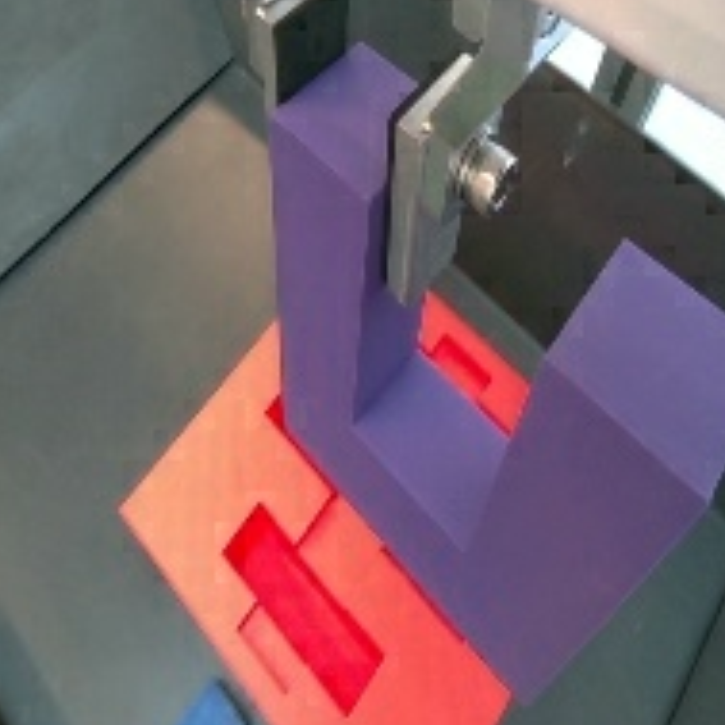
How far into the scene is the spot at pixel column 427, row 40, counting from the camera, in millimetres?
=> Depth: 440 mm.
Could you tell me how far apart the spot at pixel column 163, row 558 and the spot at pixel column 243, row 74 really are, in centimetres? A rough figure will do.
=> I'd say 37 cm.
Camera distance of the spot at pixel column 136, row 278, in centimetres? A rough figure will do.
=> Around 49 cm.
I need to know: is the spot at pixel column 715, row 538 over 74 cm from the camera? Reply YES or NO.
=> NO
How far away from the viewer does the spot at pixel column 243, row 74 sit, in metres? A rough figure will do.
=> 0.58 m, roughly.
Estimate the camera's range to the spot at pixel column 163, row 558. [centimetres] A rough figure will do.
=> The depth is 36 cm.
